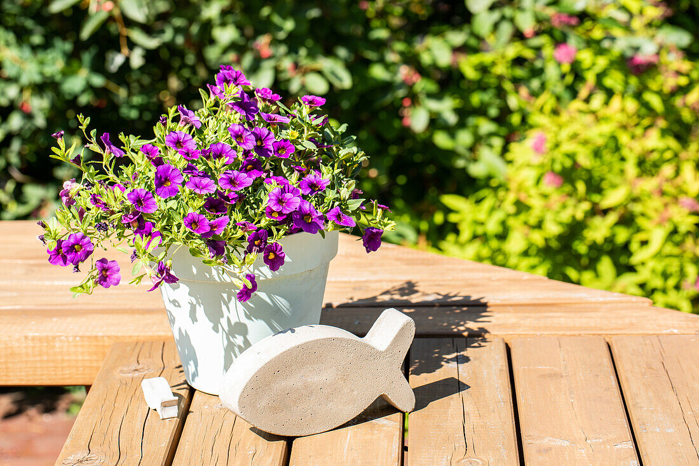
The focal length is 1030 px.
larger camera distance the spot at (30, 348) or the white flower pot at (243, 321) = spot at (30, 348)
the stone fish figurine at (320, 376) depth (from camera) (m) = 1.061
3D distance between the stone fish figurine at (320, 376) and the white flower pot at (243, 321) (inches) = 4.4
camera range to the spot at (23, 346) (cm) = 128.4
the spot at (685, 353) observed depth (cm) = 124.2
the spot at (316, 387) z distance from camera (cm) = 106.3
